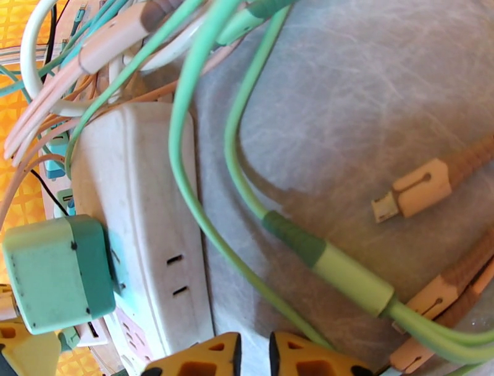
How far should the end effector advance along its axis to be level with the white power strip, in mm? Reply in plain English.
11 millimeters forward.
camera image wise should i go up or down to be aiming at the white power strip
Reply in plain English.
Up from the camera's view.
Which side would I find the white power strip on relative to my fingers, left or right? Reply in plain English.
Hmm, left.
